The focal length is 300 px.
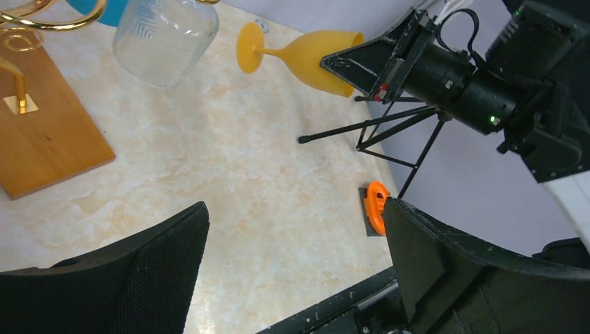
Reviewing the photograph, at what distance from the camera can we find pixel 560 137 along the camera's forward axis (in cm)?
27.2

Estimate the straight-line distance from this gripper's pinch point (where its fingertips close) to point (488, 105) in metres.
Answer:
0.25

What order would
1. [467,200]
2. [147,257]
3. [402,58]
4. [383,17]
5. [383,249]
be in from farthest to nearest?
[383,17] > [467,200] > [383,249] > [402,58] > [147,257]

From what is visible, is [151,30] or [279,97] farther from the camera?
[279,97]

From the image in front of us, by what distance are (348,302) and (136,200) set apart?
0.46 meters

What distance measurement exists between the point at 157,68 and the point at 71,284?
0.782ft

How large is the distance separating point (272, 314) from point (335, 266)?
18.3 centimetres

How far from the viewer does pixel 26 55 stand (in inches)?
15.51

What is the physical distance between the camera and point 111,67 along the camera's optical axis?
483 millimetres

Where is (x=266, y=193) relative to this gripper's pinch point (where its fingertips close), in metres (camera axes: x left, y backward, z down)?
(0.067, -0.445, 0.033)

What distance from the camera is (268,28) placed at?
2.587 feet

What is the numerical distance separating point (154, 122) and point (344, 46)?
13.07 inches

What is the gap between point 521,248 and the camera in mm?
748

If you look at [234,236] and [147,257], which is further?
[234,236]

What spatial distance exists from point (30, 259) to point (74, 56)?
298 millimetres

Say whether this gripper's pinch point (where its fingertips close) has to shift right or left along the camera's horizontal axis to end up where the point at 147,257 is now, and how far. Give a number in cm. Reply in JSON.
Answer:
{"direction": "left", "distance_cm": 4.4}

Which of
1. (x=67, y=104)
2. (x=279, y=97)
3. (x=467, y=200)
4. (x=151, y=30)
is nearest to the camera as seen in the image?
(x=151, y=30)

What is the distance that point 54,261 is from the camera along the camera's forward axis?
356 millimetres

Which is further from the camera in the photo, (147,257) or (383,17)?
(383,17)

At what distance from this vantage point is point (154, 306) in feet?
0.30

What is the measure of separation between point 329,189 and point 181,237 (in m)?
0.62

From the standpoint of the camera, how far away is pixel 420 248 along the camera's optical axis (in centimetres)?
10.5

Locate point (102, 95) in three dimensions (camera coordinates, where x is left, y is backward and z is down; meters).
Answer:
(0.303, -0.458, -0.110)

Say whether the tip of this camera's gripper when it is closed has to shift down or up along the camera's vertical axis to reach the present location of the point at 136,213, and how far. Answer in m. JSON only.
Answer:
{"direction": "down", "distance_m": 0.047}

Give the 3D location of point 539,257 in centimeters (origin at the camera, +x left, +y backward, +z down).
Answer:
(-36.5, -45.3, 13.7)

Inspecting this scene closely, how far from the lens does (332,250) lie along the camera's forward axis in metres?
0.66

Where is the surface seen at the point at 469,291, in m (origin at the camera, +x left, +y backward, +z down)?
(-0.043, -0.076, 0.032)
